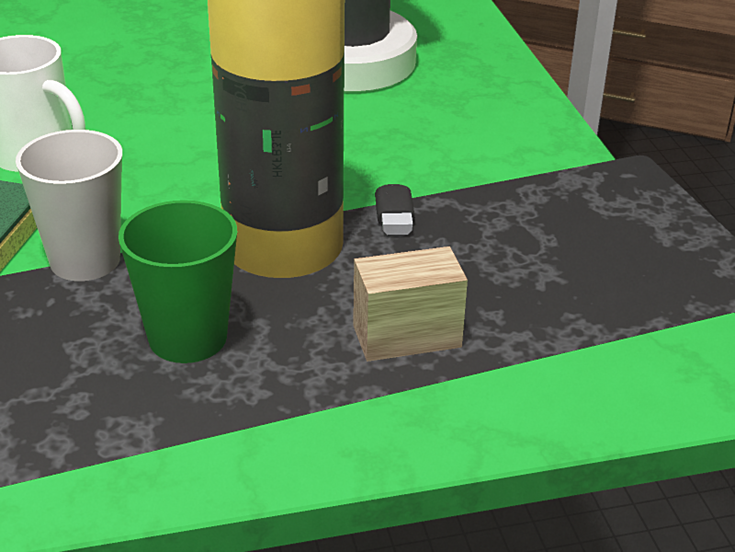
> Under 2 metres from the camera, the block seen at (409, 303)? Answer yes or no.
Yes
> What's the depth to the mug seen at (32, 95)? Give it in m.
Approx. 0.921 metres
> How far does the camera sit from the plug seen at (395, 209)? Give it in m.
Approx. 0.894 metres
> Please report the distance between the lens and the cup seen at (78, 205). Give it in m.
Approx. 0.796 metres
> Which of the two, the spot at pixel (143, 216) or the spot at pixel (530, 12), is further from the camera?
The spot at pixel (530, 12)
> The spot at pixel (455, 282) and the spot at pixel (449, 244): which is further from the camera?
The spot at pixel (449, 244)
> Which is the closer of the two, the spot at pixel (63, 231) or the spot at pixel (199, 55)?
The spot at pixel (63, 231)
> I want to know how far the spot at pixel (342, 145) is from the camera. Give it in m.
Approx. 0.825 metres
